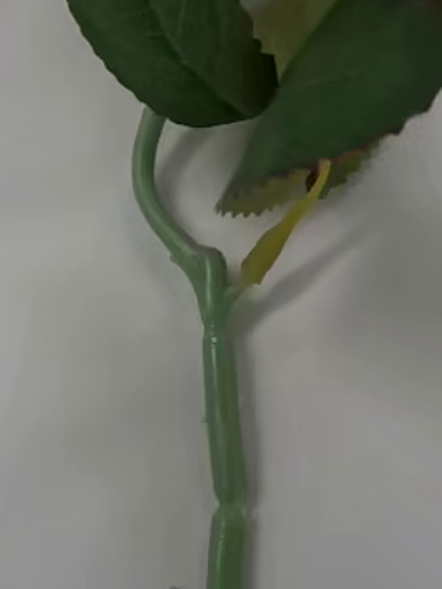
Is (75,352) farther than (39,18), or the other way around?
(39,18)

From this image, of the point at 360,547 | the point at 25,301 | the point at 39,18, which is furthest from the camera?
the point at 39,18

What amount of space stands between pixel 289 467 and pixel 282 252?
0.04 m

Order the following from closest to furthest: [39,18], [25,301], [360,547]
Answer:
[360,547], [25,301], [39,18]

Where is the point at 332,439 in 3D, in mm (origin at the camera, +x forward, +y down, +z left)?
(113, 24, -18)

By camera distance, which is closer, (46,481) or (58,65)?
(46,481)

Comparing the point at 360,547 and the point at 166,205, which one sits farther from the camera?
the point at 166,205

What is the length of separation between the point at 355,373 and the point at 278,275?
2.3cm

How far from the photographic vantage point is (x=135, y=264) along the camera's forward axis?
128 mm

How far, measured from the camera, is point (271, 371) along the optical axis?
11.8cm

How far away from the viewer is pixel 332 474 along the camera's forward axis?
111 millimetres

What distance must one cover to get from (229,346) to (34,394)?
0.04 metres

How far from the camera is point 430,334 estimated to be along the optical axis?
116 millimetres

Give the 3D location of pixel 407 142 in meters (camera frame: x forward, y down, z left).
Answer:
(0.128, -0.028, -0.035)

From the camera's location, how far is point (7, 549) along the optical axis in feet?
0.37

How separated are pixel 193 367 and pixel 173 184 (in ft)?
0.12

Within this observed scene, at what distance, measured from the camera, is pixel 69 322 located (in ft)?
0.41

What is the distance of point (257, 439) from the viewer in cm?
11.6

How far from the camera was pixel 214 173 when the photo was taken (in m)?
0.14

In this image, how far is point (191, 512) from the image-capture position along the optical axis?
112 mm

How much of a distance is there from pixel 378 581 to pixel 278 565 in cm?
1.6

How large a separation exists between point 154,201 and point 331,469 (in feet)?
0.19

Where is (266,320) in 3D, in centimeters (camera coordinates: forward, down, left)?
(12.2, 0.5, -0.8)
